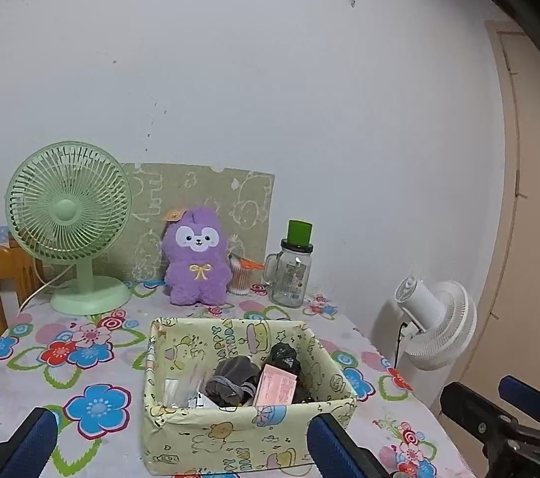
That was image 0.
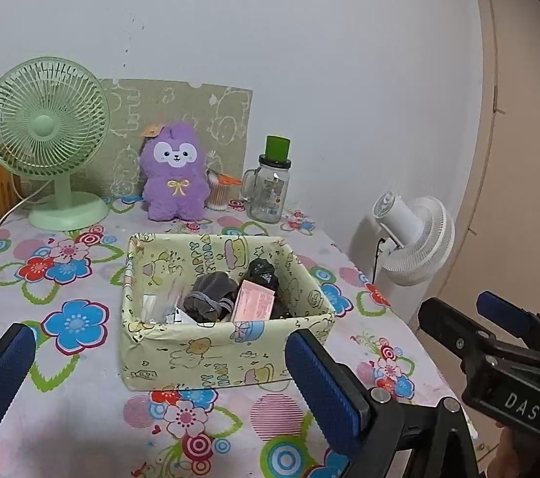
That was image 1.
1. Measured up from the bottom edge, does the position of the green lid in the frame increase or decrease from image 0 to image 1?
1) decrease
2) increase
2
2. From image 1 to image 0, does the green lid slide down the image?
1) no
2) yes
2
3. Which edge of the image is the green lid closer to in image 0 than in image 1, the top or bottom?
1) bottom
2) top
1
